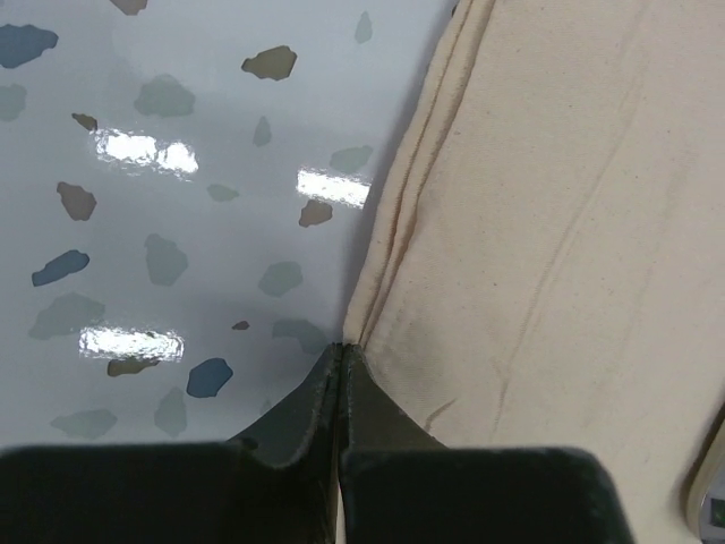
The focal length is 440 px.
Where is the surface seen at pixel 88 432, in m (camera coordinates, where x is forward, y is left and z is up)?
(0.138, 0.089, -0.050)

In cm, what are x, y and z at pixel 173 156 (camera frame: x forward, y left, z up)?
(12.5, 5.6, 3.4)

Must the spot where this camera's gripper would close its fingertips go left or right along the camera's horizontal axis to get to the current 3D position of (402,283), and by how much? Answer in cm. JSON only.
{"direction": "right", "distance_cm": 1.9}

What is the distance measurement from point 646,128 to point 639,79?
17mm

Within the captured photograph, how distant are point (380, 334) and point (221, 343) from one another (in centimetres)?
5.2

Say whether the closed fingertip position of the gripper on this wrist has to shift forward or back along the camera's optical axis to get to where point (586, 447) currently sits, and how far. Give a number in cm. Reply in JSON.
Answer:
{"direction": "forward", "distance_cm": 3.6}

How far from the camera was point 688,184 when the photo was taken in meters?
0.165

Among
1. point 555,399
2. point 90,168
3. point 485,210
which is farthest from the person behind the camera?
point 555,399

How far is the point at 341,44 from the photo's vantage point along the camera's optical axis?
0.129m

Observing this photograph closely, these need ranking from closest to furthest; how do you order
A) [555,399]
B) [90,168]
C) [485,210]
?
[90,168]
[485,210]
[555,399]

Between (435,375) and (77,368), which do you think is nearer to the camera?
(77,368)

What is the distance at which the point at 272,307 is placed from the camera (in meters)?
0.143

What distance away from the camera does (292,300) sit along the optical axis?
0.471 feet

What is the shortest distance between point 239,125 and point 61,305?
74 millimetres

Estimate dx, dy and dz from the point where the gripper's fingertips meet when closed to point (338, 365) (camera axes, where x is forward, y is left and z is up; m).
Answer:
(-0.030, 0.000, 0.000)

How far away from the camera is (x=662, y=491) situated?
0.672 feet

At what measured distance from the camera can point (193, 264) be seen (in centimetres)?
13.4

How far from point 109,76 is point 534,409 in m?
0.180

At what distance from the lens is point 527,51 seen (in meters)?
0.139

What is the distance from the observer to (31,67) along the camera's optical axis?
11.2cm

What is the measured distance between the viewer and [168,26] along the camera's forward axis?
0.117 m

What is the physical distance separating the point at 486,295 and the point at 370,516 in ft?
0.433

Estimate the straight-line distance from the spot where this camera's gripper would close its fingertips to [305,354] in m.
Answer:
0.014

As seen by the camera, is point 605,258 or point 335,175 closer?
point 335,175

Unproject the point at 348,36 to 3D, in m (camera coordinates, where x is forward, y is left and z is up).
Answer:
(0.129, 0.006, 0.070)

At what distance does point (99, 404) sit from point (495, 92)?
15.9 centimetres
